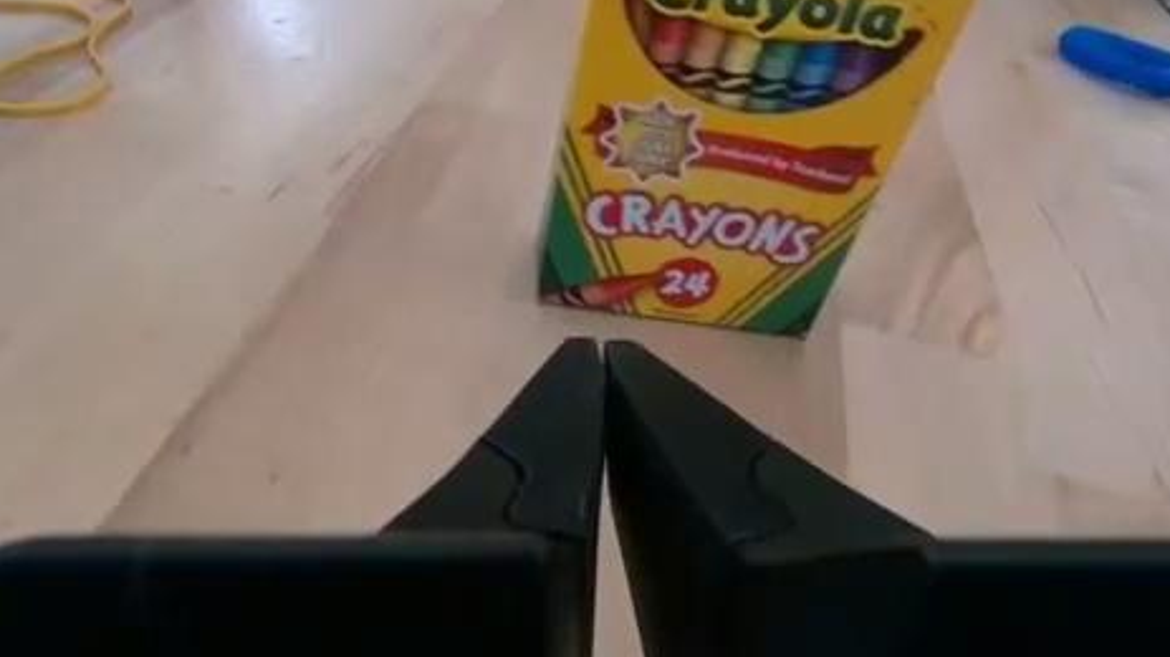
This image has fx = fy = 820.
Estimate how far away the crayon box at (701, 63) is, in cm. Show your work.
Real size ≈ 7.0 cm
Edge pixels: (582, 42), (920, 102)
Size in the image = √((920 − 582)² + (102 − 42)²) = 343 px
Distance = focal length × real size / size in the image = 820 × 7.0 / 343 = 16.7 cm
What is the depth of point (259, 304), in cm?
19.8
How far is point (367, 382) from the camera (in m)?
0.183
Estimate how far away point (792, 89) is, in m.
0.168
